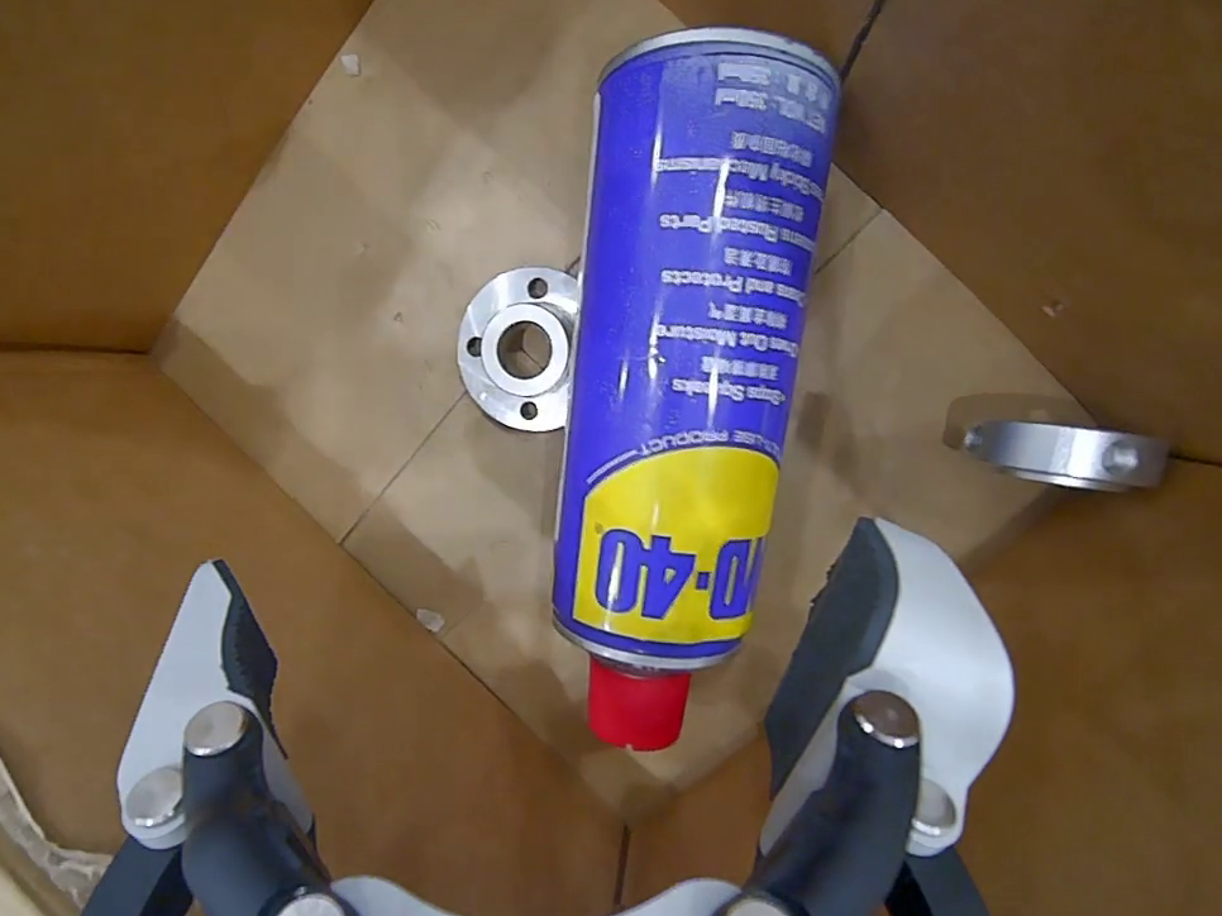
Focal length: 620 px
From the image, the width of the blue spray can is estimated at 6.0 cm.
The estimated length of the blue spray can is 19.9 cm.
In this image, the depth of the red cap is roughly 19.1 cm.
